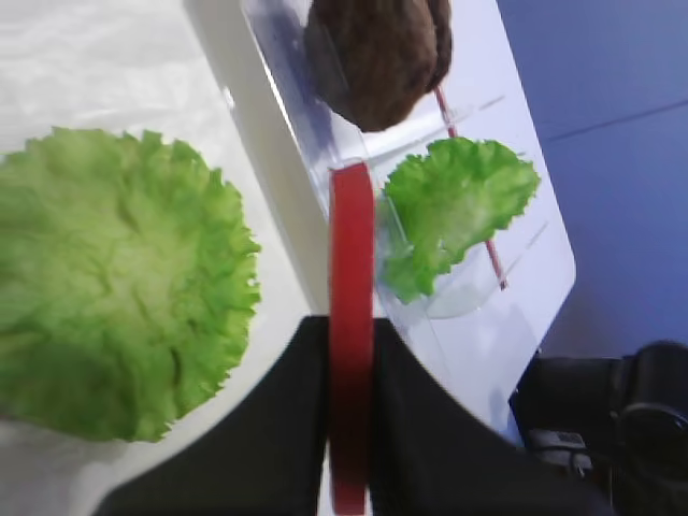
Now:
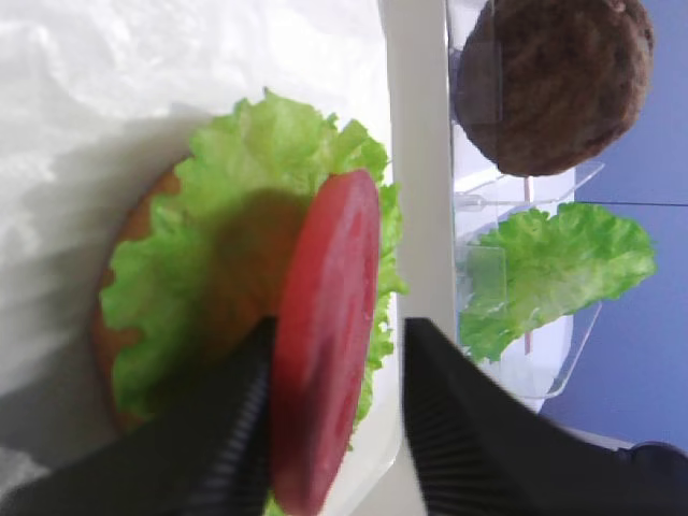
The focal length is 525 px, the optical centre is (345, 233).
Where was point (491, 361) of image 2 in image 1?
[427, 295]
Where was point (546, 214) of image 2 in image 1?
[420, 156]
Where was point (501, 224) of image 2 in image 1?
[391, 175]
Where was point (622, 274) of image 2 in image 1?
[506, 189]
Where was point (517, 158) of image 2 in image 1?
[368, 117]
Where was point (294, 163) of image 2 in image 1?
[104, 173]
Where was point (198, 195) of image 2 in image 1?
[4, 211]
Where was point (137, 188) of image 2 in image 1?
out of view
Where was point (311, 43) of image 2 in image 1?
[125, 80]
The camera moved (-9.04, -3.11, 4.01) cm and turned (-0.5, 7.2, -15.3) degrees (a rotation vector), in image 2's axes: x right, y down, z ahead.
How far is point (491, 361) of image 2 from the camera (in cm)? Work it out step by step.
In image 1: (427, 295)
Lens distortion: small
Without the rotation = (427, 295) rotated by (0.5, -7.2, 15.3) degrees = (343, 300)
Disparity in x = 343 − 491 = -148 px
Pixels from centre = 343 − 345 = -2 px
Depth = (focal length × move right − pixels from centre × move ahead) ÷ disparity = (525 × (-9.04) − (-2) × 4.01) ÷ (-148) = (-4746 − (-8.02)) ÷ (-148) = -4737.98 ÷ (-148) = 32.0 cm
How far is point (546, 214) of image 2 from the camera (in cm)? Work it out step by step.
In image 1: (420, 156)
Lens distortion: small
Without the rotation = (420, 156) rotated by (0.5, -7.2, 15.3) degrees = (372, 166)
Disparity in x = 372 − 546 = -174 px
Pixels from centre = 372 − 345 = 27 px
Depth = (focal length × move right − pixels from centre × move ahead) ÷ disparity = (525 × (-9.04) − 27 × 4.01) ÷ (-174) = (-4746 − 108.27) ÷ (-174) = -4854.27 ÷ (-174) = 27.9 cm
